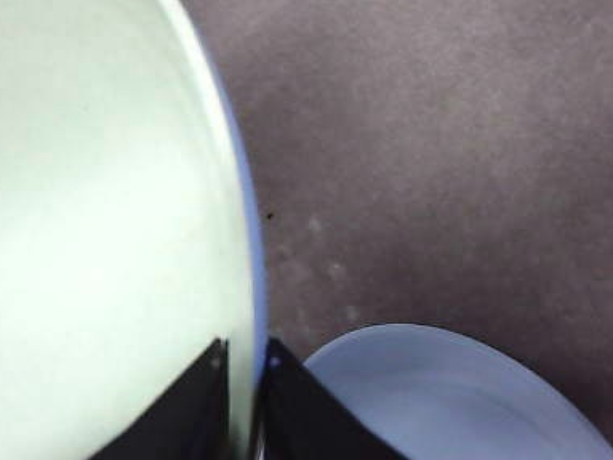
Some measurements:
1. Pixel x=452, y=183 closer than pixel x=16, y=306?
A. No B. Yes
A
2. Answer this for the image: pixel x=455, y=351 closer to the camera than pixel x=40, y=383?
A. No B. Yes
A
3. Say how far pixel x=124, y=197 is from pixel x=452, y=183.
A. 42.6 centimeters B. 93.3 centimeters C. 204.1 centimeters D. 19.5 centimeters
D
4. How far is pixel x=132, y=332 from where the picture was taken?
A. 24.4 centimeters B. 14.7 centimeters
B
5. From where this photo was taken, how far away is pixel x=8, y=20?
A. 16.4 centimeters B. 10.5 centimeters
A
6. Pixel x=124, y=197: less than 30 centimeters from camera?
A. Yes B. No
A
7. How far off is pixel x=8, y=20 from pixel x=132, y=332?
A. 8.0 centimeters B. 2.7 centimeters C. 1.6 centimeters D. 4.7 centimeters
A
